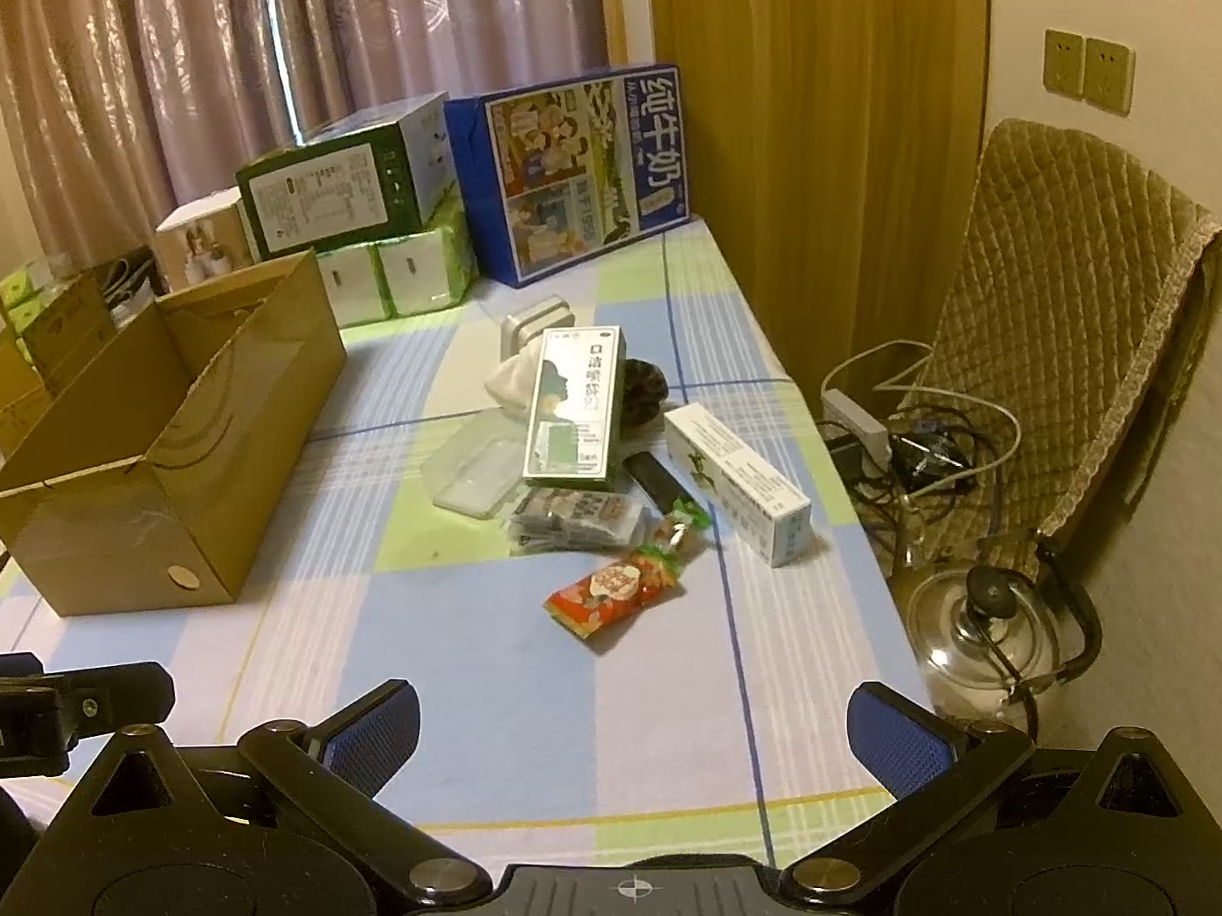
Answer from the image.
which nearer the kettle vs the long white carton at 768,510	the long white carton
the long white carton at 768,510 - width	4 centimeters
